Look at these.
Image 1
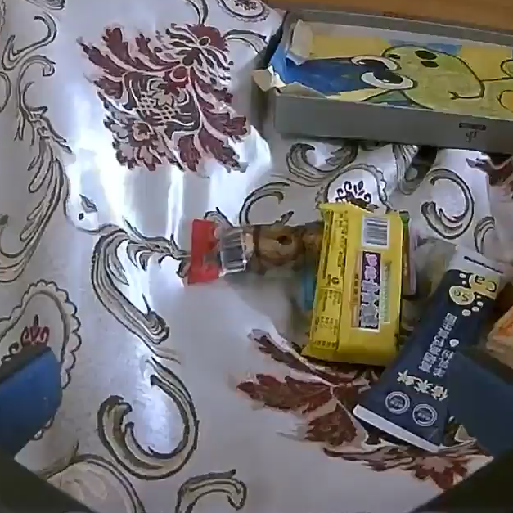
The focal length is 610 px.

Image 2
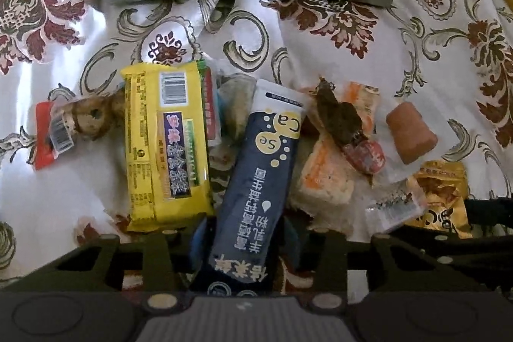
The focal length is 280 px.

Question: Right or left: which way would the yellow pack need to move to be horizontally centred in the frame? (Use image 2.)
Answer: Right.

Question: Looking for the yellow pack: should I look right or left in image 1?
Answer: Right.

